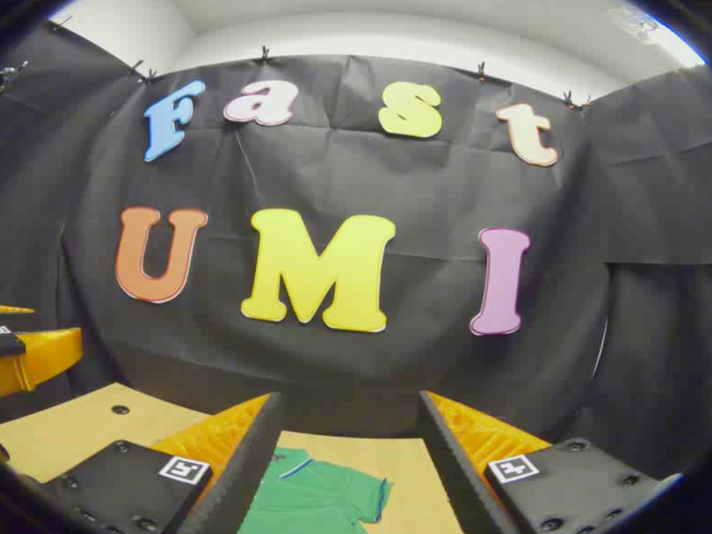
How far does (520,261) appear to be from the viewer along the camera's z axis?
26.32 inches

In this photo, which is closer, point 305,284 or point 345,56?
point 305,284

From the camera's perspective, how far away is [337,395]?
65.8cm

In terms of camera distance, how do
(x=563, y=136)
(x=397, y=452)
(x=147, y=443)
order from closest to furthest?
(x=147, y=443) < (x=397, y=452) < (x=563, y=136)

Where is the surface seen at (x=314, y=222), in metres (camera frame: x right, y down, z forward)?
(-0.100, -0.124, 0.693)

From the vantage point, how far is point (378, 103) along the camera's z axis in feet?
2.421

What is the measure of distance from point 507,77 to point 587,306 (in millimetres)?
978

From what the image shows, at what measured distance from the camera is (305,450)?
57.3cm

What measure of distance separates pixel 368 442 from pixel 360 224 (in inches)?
25.50

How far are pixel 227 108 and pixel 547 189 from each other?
100.3 cm

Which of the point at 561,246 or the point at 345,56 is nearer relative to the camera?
the point at 561,246

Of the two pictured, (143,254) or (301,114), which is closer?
(143,254)

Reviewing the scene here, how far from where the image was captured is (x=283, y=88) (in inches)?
28.71

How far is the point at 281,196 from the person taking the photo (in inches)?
27.47

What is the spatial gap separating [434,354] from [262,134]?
31.53 inches

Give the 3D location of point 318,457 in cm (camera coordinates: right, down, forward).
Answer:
(-8.6, 51.5, 55.0)

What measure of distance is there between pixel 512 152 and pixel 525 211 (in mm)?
221

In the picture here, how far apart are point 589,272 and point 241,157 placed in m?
1.078

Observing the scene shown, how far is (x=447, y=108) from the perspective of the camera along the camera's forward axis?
744mm

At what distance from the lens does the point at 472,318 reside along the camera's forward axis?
0.666 meters

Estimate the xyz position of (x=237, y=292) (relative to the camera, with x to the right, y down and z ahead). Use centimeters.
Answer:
(-29.1, 7.2, 67.0)

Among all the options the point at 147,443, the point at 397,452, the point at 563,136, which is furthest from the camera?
the point at 563,136

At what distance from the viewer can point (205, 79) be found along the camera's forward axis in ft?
2.292
